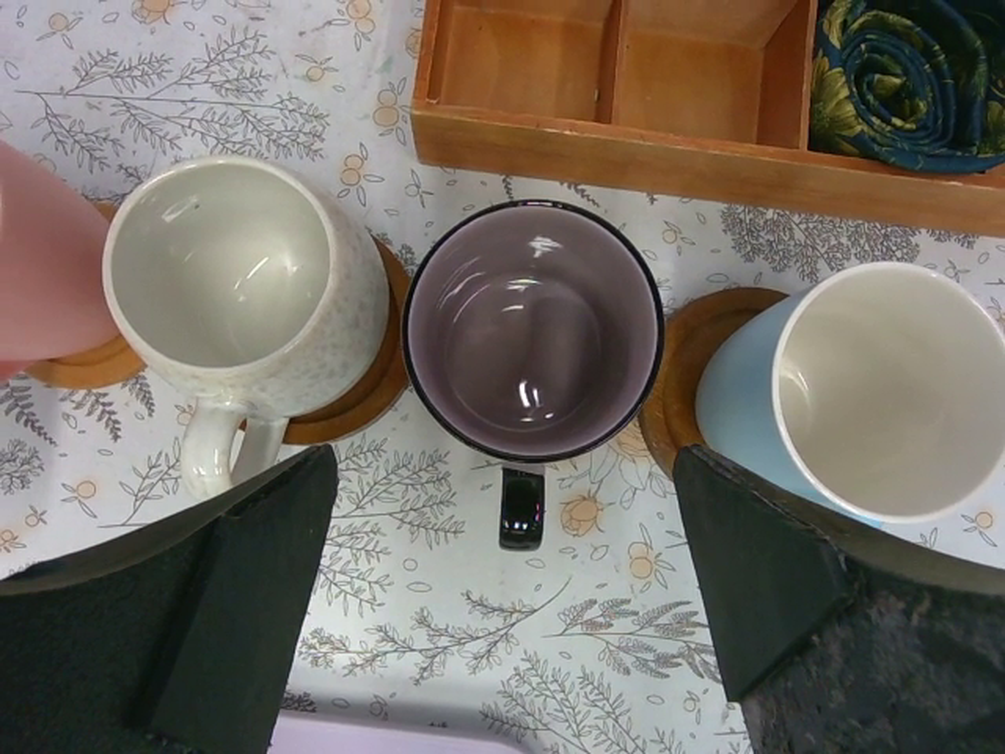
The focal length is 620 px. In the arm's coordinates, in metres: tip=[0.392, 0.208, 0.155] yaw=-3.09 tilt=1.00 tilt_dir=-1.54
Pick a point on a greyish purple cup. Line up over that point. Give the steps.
Greyish purple cup: pixel (531, 329)
Going straight down, the gripper lands at: (502, 461)
Error right in the image ≈ 0.014 m
Error up in the image ≈ 0.062 m
Image right, in the arm's axes = (cos(yaw), sin(yaw)) = (cos(-3.09), sin(-3.09)) = (-0.999, -0.052)
Image up, in the arm's axes = (-sin(yaw), cos(yaw)) = (0.052, -0.999)
Move = error right × image right + error up × image up = 0.014 × (-0.999, -0.052) + 0.062 × (0.052, -0.999) = (-0.011, -0.063) m
New position = tip + move = (0.392, 0.208) + (-0.011, -0.063) = (0.381, 0.145) m
Distance to move = √((-0.011)² + (-0.063)²) = 0.064 m
Lined up before moving (within 0.02 m)? 0.064 ≥ 0.02, so no
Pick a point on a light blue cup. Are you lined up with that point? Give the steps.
Light blue cup: pixel (856, 393)
Going straight down, the gripper lands at: (502, 461)
Error right in the image ≈ 0.151 m
Error up in the image ≈ 0.029 m
Image right, in the arm's axes = (cos(yaw), sin(yaw)) = (cos(-3.09), sin(-3.09)) = (-0.999, -0.052)
Image up, in the arm's axes = (-sin(yaw), cos(yaw)) = (0.052, -0.999)
Move = error right × image right + error up × image up = 0.151 × (-0.999, -0.052) + 0.029 × (0.052, -0.999) = (-0.149, -0.037) m
New position = tip + move = (0.392, 0.208) + (-0.149, -0.037) = (0.243, 0.171) m
Distance to move = √((-0.149)² + (-0.037)²) = 0.154 m
Lined up (within 0.02 m)? 0.154 ≥ 0.02, so no
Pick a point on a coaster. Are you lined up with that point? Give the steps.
Coaster: pixel (699, 329)
Going straight down, the gripper lands at: (502, 461)
Error right in the image ≈ 0.095 m
Error up in the image ≈ 0.064 m
Image right, in the arm's axes = (cos(yaw), sin(yaw)) = (cos(-3.09), sin(-3.09)) = (-0.999, -0.052)
Image up, in the arm's axes = (-sin(yaw), cos(yaw)) = (0.052, -0.999)
Move = error right × image right + error up × image up = 0.095 × (-0.999, -0.052) + 0.064 × (0.052, -0.999) = (-0.092, -0.069) m
New position = tip + move = (0.392, 0.208) + (-0.092, -0.069) = (0.300, 0.139) m
Distance to move = √((-0.092)² + (-0.069)²) = 0.115 m
Lined up (within 0.02 m)? 0.115 ≥ 0.02, so no
